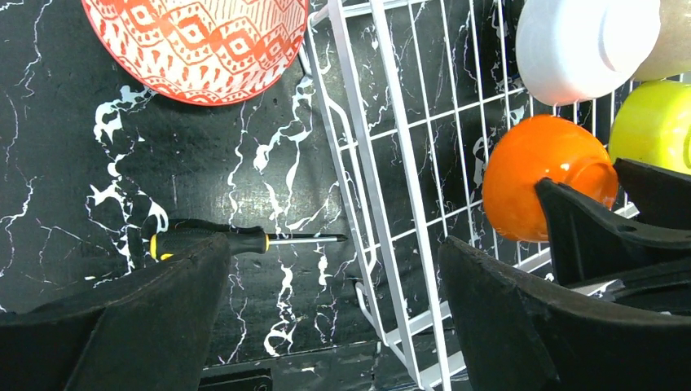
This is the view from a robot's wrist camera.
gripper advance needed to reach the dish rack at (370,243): 98 mm.
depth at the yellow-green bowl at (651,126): 321 mm.
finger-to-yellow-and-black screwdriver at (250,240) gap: 143 mm.
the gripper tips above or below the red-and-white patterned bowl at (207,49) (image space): Below.
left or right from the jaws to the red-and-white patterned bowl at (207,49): Left.
